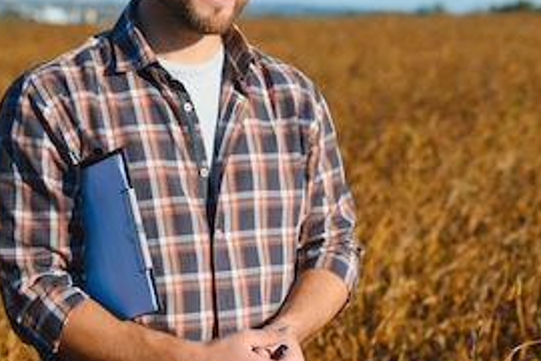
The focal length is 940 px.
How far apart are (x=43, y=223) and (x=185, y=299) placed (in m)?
0.24

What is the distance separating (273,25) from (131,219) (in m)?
23.1

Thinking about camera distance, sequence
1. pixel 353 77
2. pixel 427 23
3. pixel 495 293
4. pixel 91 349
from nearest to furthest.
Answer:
pixel 91 349
pixel 495 293
pixel 353 77
pixel 427 23

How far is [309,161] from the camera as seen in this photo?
1.58 meters

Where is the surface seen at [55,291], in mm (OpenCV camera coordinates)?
(-305, 157, 1373)

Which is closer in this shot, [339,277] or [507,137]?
[339,277]

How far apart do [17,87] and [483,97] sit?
803 cm

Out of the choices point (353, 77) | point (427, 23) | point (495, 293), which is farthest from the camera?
point (427, 23)

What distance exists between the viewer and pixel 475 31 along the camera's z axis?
19432 millimetres

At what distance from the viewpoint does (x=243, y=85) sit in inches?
59.1

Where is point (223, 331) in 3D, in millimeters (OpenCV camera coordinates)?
(-70, 228, 1444)

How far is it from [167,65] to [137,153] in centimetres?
16

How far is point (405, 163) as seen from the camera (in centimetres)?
542

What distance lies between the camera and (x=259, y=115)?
1521mm

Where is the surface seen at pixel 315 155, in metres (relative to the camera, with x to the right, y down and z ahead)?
(0.08, -0.04, 1.58)

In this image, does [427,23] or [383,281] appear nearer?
[383,281]

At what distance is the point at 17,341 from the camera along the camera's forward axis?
3051 millimetres

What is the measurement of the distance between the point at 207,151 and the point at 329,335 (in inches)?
59.8

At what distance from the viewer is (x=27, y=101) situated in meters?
1.39

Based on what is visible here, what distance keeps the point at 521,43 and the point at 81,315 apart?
595 inches

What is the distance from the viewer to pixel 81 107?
1417 mm

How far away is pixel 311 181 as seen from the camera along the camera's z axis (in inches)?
62.5

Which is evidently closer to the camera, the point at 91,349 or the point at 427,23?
the point at 91,349
